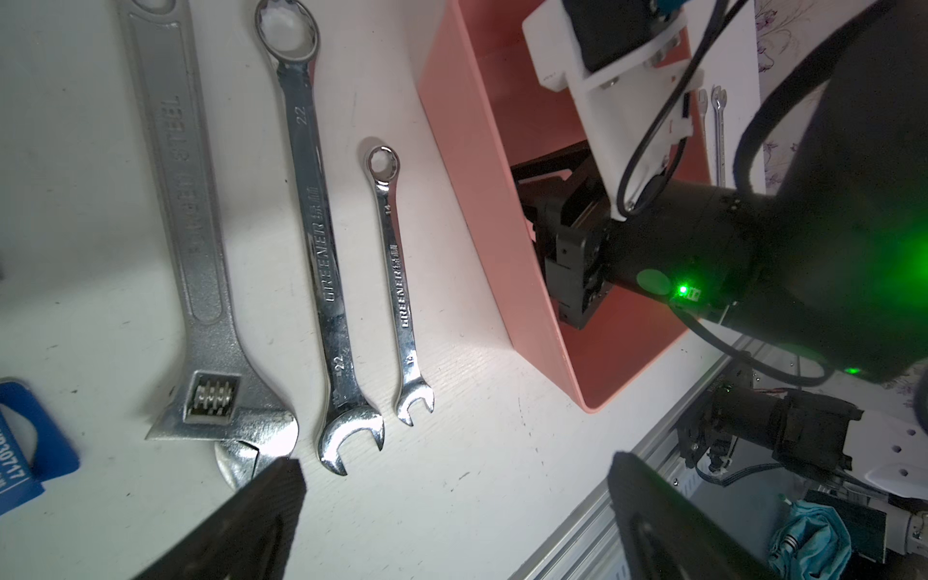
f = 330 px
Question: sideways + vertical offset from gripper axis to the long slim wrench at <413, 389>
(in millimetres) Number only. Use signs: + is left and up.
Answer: (32, -75)

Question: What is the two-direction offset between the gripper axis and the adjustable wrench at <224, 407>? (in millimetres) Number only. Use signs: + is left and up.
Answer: (123, -41)

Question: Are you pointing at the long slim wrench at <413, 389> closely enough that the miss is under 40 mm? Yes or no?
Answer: No

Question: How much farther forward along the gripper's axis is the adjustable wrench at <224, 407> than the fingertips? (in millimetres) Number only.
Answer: 62

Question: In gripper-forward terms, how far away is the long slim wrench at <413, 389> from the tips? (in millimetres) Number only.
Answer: 110

